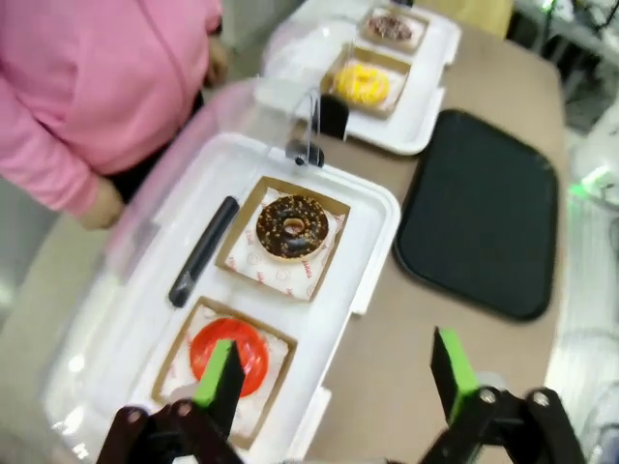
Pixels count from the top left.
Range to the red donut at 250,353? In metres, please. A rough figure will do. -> 0.37 m
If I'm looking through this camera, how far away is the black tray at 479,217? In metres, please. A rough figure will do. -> 0.49 m
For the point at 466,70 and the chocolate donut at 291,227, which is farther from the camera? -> the point at 466,70
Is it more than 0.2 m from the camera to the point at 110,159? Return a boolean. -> true
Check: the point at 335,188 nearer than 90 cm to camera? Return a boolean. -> true
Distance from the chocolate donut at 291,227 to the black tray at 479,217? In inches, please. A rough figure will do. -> 11 in
